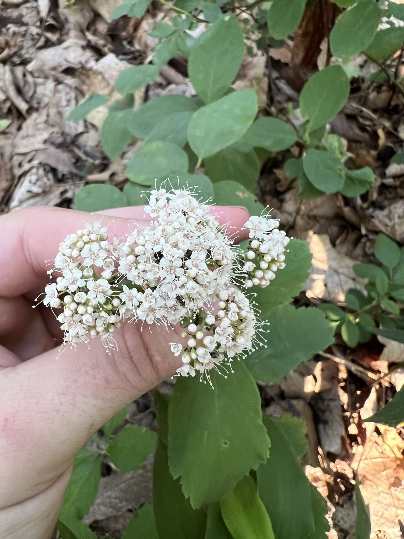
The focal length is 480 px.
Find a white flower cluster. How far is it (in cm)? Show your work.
Location: (168, 281)
Edges: (47, 285), (273, 276)
Size in pixels = sqrt((273 - 47)^2 + (285 - 276)^2) = 226 px
Actual size ≈ 6.4 cm
Depth = focal length * actual size / size in pixels = 480 * 6.4 / 226 = 13.6 cm
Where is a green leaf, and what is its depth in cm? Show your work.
Location: (215, 433)
Edges: (200, 507), (233, 362)
Size in pixels = sqrt((233 - 200)^2 + (507 - 362)^2) = 149 px
Actual size ≈ 4.6 cm
Depth = focal length * actual size / size in pixels = 480 * 4.6 / 149 = 14.8 cm
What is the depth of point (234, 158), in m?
0.205
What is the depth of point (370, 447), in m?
0.217
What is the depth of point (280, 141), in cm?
20.8
